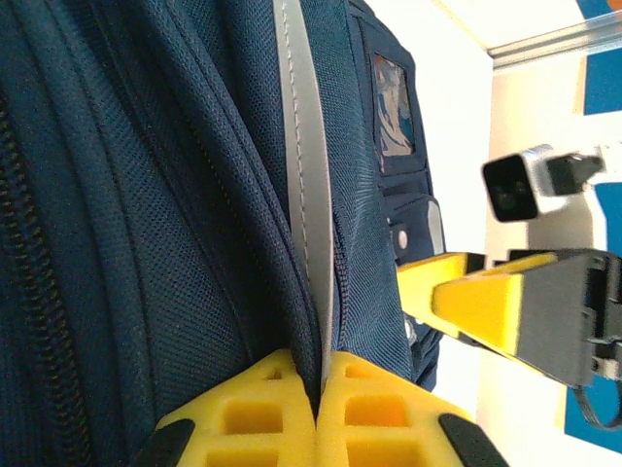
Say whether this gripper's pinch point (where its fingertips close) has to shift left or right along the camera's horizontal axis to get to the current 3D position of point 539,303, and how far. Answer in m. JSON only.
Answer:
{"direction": "right", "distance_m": 0.098}

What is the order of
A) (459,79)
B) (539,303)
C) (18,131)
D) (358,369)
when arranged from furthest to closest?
(459,79) > (539,303) > (358,369) > (18,131)

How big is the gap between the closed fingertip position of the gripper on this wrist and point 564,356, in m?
0.133

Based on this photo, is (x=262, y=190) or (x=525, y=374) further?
(x=525, y=374)

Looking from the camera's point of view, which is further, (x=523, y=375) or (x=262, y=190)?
(x=523, y=375)

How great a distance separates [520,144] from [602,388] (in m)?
0.421

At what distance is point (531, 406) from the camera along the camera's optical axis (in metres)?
0.666

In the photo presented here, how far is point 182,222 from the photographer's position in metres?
0.075

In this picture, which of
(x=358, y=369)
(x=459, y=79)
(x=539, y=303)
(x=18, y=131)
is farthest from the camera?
(x=459, y=79)

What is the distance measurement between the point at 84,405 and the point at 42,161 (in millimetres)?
43

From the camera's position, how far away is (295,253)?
0.081 m

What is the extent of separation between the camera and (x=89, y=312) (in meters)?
0.066

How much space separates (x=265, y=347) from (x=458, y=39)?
609 millimetres

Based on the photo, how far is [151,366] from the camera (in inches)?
2.67

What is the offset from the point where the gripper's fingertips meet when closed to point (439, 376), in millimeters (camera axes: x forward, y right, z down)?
(475, 190, 179)

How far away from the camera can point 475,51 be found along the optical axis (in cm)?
60.7

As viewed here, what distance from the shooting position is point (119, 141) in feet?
0.224

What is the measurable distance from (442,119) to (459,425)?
53.5 centimetres

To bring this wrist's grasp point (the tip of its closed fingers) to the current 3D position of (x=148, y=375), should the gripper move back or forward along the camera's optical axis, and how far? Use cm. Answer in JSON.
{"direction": "back", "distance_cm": 2.6}

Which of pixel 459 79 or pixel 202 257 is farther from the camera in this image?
pixel 459 79

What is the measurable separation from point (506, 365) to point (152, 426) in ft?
2.495

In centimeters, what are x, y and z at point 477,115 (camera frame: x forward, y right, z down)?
(62.1, 27.2, -19.2)

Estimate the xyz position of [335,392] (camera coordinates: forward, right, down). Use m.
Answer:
(0.071, 0.005, 0.030)

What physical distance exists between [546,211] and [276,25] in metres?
0.201

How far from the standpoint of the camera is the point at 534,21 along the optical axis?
59.4 cm

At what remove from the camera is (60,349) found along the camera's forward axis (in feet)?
0.213

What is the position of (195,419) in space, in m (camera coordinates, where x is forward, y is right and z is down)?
(0.063, -0.019, 0.031)
